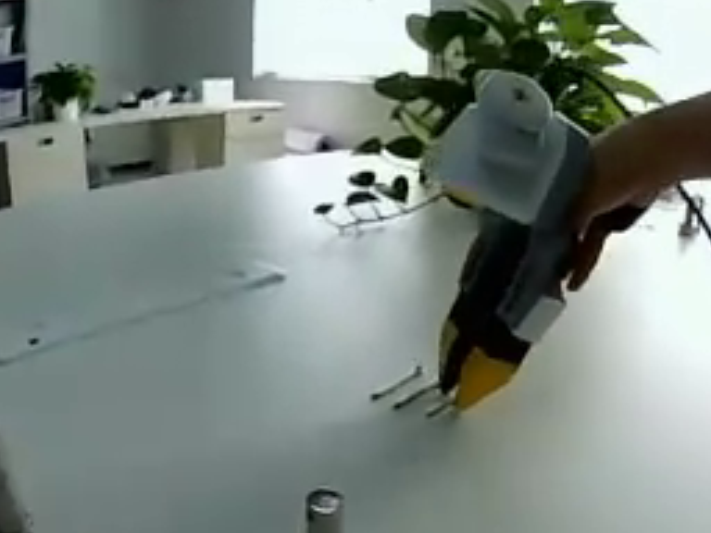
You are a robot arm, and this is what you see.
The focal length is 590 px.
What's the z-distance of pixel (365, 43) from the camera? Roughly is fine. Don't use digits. three hundred forty-nine centimetres
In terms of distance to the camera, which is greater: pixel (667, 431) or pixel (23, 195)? pixel (23, 195)
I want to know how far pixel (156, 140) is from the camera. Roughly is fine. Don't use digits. four hundred eleven centimetres
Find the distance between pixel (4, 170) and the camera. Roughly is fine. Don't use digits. two hundred fifty-eight centimetres
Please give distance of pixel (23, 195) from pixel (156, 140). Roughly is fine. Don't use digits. one hundred sixty-five centimetres
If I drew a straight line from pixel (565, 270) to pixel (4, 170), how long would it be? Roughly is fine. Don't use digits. two hundred ninety-nine centimetres
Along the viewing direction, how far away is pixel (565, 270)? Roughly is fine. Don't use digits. thirty-two centimetres
